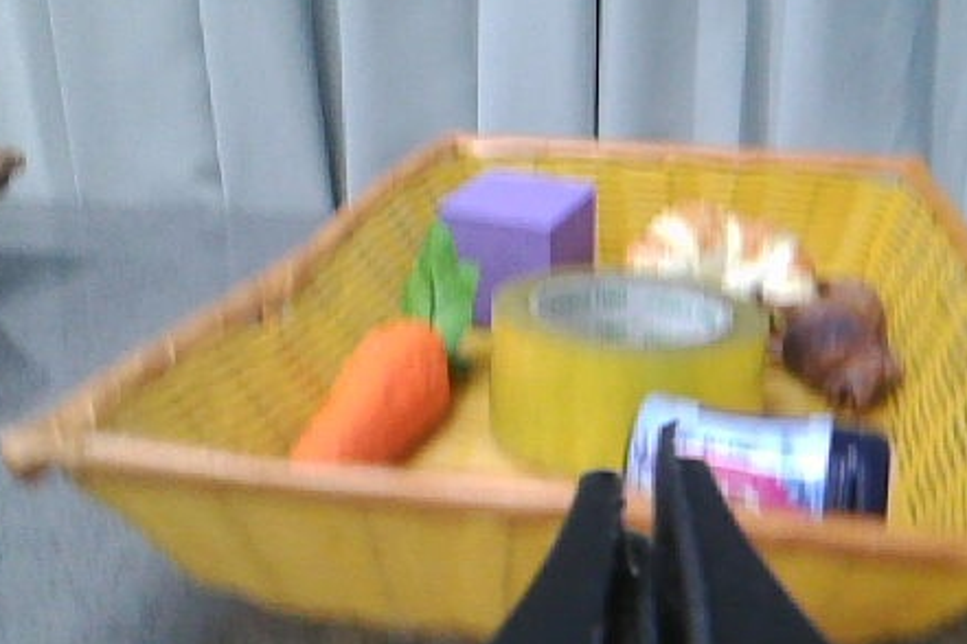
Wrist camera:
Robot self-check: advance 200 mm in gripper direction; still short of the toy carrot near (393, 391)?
yes

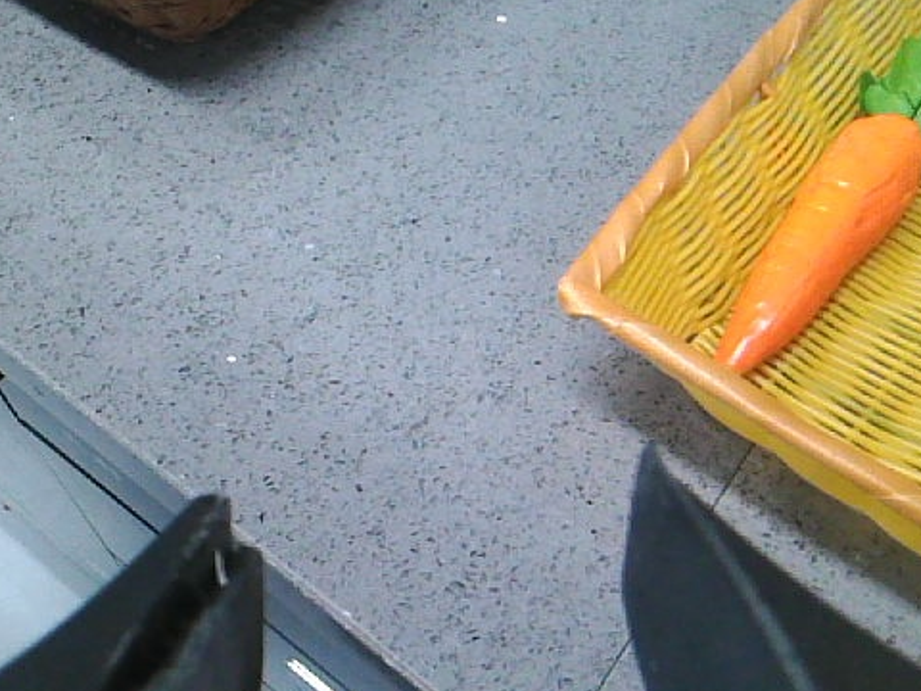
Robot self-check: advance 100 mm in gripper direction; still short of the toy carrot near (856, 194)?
yes

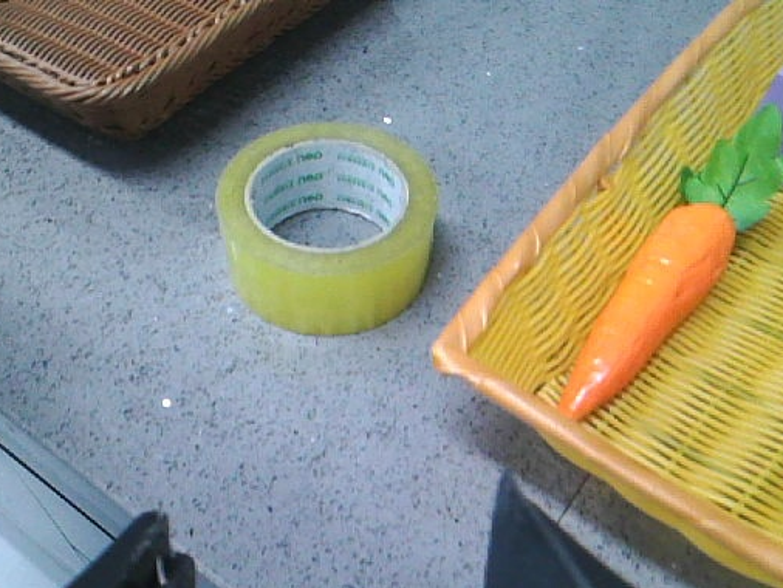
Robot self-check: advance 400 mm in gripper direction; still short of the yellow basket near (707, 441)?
no

